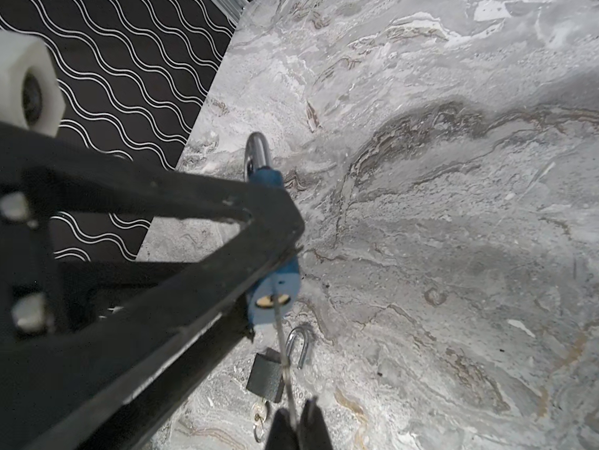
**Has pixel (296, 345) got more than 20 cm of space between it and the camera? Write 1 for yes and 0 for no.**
1

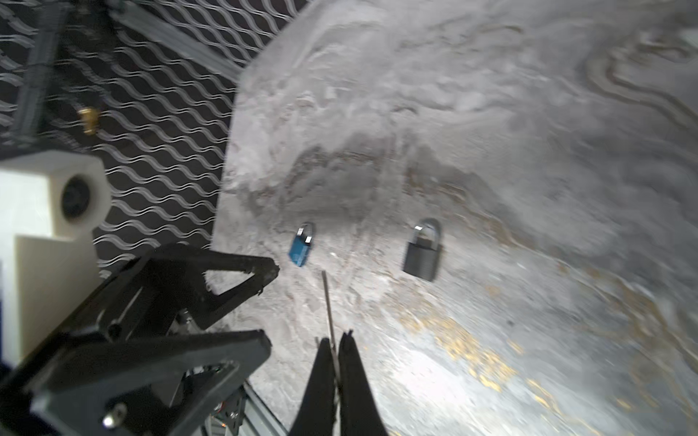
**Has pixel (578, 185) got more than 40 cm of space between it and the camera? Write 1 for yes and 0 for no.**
0

